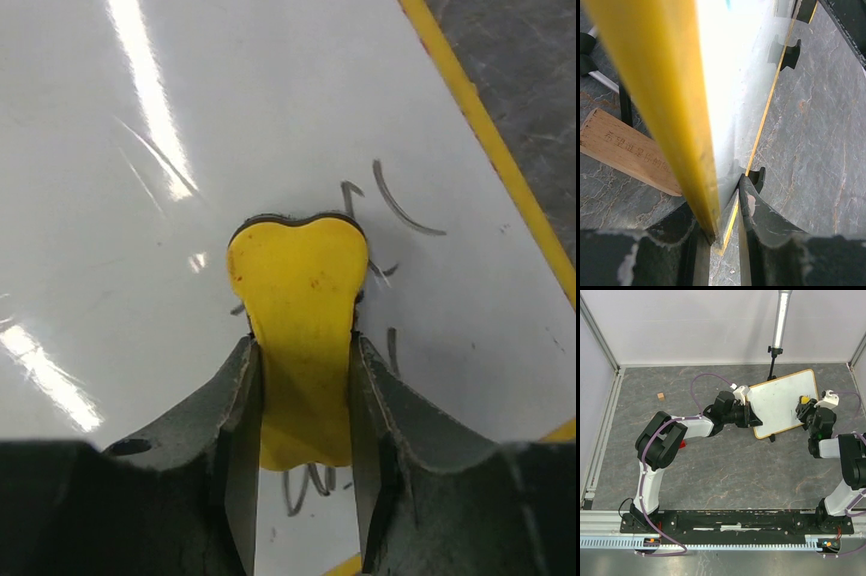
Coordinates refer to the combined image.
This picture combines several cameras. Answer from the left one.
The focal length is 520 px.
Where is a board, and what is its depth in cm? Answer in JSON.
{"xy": [83, 204], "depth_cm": 15.5}
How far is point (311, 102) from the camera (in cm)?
15.5
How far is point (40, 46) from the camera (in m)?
0.15
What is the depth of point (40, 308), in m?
0.16
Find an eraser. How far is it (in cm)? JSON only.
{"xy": [298, 288], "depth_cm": 13.4}
